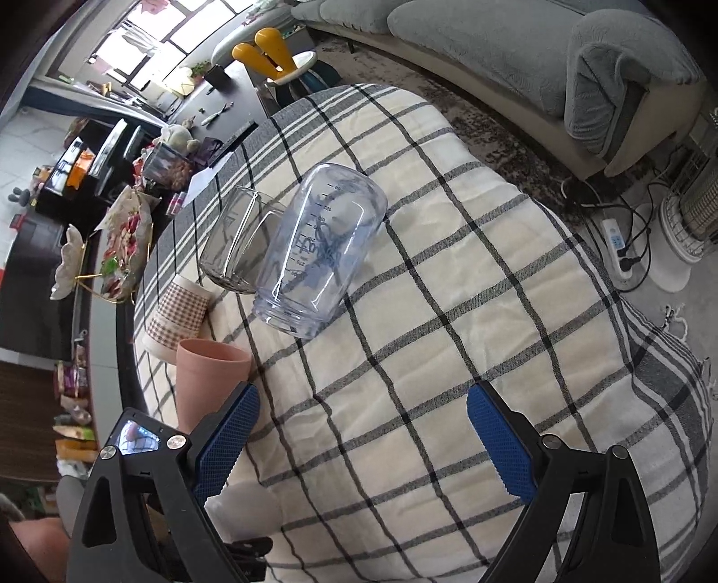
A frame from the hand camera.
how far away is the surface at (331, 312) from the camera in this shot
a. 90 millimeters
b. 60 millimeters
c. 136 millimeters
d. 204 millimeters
d.
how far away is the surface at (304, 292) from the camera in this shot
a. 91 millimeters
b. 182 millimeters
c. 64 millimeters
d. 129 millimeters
b.
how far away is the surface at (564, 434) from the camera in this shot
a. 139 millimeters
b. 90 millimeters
a.
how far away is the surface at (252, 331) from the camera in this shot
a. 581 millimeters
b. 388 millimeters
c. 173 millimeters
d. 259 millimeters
d.
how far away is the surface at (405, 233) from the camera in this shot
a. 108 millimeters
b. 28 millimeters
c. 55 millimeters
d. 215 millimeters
d.
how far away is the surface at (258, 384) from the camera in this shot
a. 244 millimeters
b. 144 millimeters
a.
